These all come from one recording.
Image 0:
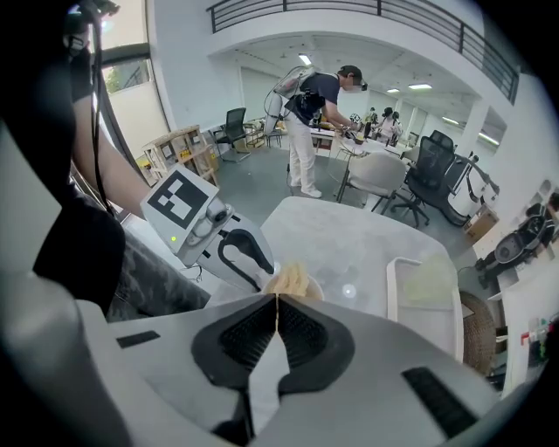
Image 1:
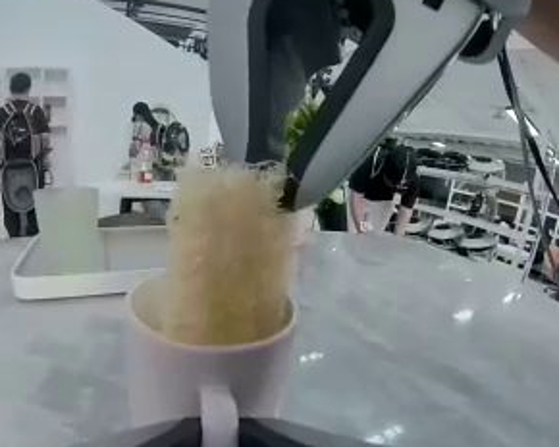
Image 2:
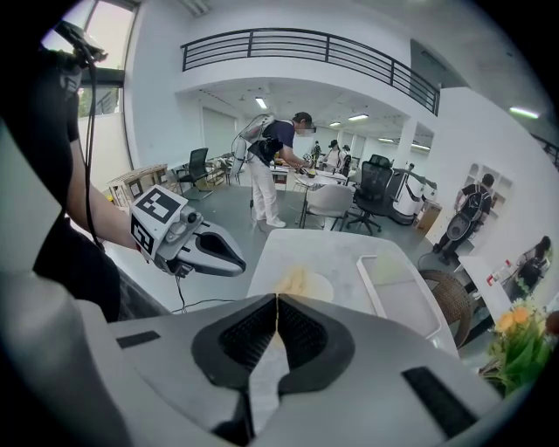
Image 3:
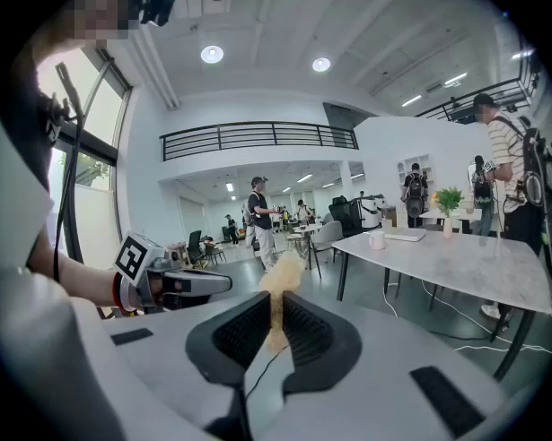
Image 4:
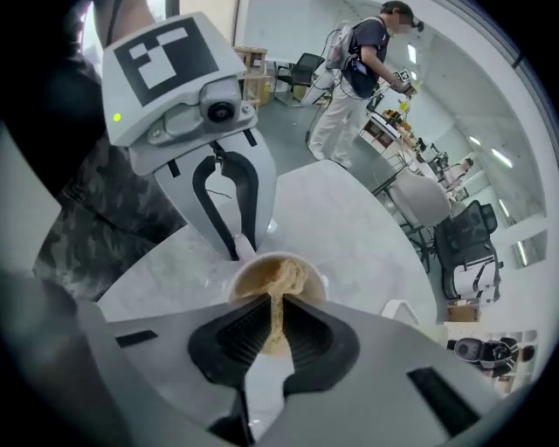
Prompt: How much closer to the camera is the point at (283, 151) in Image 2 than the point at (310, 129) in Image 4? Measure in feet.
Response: 1.3 feet

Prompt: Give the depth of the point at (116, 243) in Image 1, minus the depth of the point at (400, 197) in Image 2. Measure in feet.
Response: -5.2 feet

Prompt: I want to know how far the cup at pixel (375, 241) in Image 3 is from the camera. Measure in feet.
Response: 2.1 feet

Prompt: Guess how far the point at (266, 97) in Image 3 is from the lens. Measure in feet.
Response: 10.6 feet

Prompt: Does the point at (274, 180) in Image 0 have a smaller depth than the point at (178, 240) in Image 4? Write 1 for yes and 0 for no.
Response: 0

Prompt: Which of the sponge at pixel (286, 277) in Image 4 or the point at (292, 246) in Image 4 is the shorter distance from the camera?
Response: the sponge at pixel (286, 277) in Image 4

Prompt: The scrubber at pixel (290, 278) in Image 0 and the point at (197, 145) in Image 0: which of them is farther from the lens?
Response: the point at (197, 145) in Image 0

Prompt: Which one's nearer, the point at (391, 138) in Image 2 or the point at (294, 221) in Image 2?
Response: the point at (294, 221) in Image 2

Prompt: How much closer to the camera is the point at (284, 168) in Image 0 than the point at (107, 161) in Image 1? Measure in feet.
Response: 2.4 feet

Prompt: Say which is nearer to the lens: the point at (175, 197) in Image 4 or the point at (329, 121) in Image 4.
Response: the point at (175, 197) in Image 4

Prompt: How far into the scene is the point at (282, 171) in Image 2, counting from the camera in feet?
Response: 9.0 feet

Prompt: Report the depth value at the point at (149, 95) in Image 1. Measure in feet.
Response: 10.0 feet

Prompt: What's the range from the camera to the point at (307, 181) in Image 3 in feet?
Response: 16.4 feet

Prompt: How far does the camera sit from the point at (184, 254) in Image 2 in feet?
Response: 0.5 feet

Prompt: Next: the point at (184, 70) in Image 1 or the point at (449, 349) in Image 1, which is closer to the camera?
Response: the point at (449, 349) in Image 1

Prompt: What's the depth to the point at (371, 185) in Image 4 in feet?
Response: 4.6 feet

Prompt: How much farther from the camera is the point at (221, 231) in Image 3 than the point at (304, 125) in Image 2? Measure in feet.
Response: 12.0 feet

